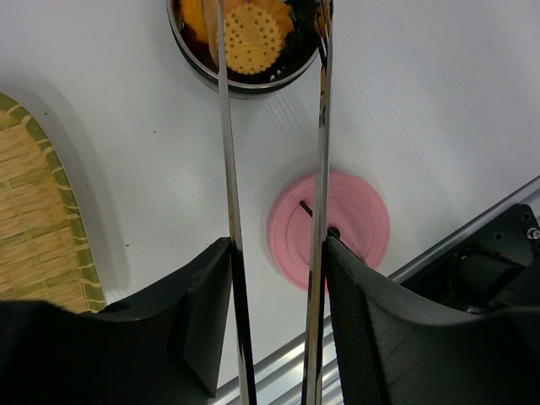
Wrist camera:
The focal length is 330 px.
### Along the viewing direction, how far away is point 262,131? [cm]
31.2 cm.

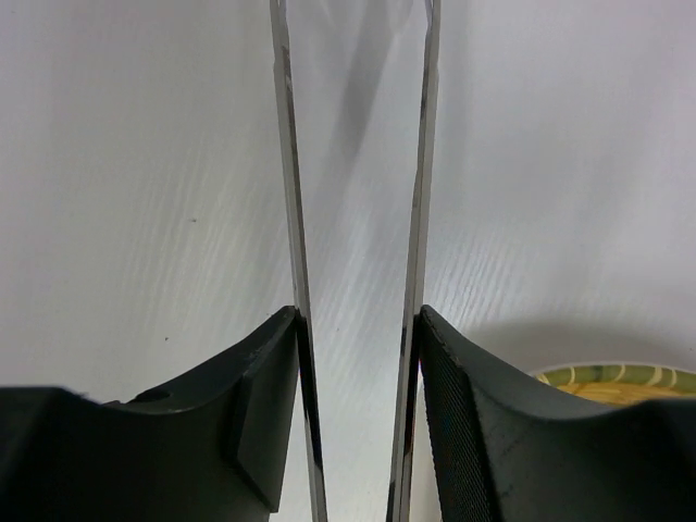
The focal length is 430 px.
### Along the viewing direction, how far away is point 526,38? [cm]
19.2 cm.

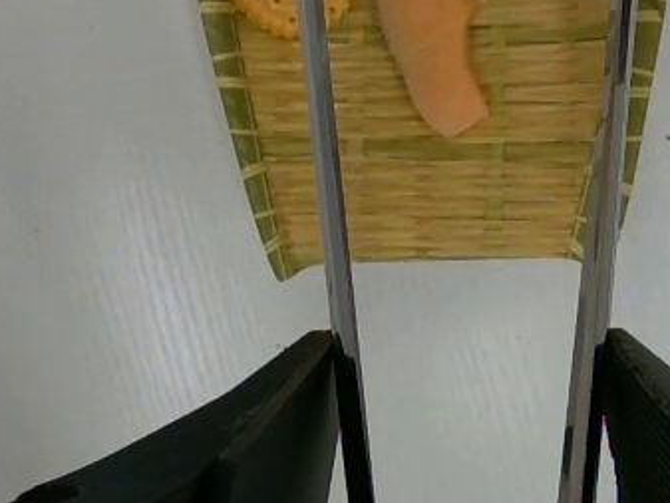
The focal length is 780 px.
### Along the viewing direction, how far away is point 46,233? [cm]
34.4 cm.

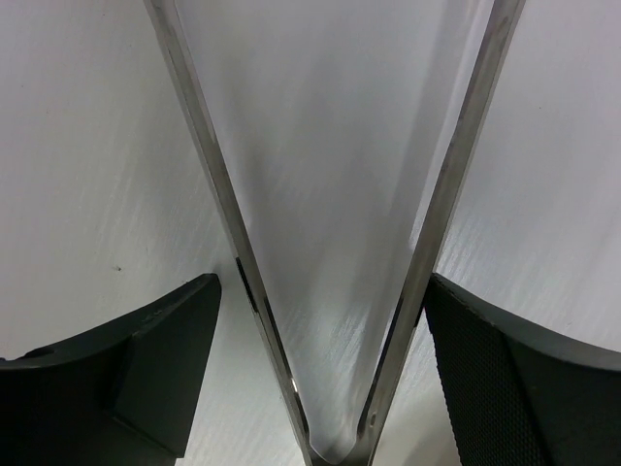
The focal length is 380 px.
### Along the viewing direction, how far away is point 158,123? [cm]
13.7 cm.

